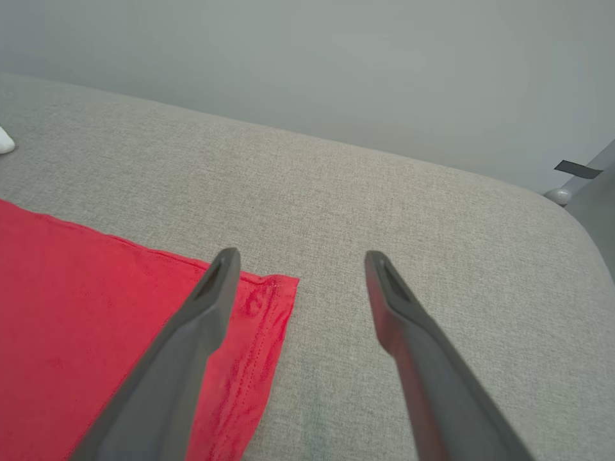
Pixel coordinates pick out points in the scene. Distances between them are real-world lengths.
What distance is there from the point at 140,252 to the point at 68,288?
49mm

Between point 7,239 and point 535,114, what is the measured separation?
612 millimetres

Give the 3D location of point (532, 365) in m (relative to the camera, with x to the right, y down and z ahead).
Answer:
(0.158, 0.096, 0.227)

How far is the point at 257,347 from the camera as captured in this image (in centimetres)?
19.1

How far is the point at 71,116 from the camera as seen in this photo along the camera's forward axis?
0.986 feet

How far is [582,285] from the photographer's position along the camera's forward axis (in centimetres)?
28.1

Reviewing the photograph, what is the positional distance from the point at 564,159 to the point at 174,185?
565mm

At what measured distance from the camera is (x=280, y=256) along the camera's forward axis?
24.0 cm

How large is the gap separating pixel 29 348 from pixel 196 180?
165 millimetres

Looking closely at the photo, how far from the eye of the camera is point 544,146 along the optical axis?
0.49 metres

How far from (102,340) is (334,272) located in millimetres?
159

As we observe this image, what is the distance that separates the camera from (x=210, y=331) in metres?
0.08

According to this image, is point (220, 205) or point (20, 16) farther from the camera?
point (20, 16)

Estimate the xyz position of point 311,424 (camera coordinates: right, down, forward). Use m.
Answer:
(0.002, 0.112, 0.181)

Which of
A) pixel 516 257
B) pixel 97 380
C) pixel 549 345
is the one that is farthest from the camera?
pixel 516 257

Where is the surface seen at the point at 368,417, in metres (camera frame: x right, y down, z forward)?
(0.036, 0.111, 0.188)

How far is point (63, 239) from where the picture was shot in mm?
215

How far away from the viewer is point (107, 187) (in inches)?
9.83

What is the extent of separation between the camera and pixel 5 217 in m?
0.22

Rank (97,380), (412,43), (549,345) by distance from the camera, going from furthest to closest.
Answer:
(412,43)
(549,345)
(97,380)

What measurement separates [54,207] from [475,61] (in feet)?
1.63

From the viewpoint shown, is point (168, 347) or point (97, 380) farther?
point (97, 380)

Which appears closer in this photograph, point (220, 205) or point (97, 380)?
point (97, 380)
